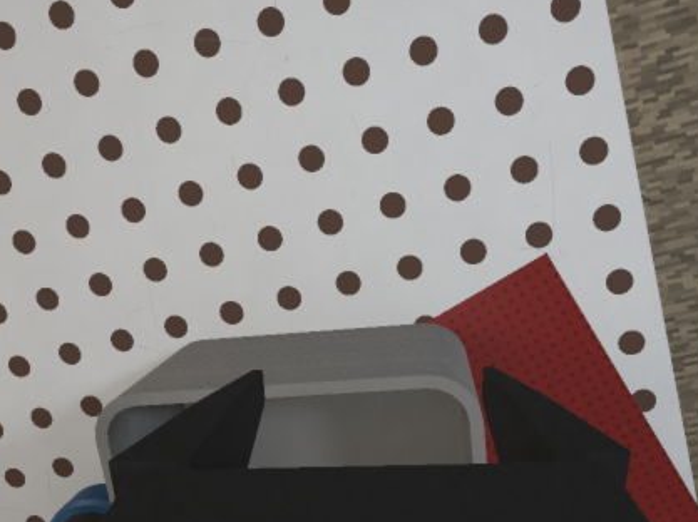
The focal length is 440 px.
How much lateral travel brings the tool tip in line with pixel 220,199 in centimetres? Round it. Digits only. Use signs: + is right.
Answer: -11
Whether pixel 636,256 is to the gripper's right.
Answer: yep
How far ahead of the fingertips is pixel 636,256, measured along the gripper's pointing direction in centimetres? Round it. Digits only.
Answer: 13
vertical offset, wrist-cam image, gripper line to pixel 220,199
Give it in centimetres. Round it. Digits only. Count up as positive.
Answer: 5
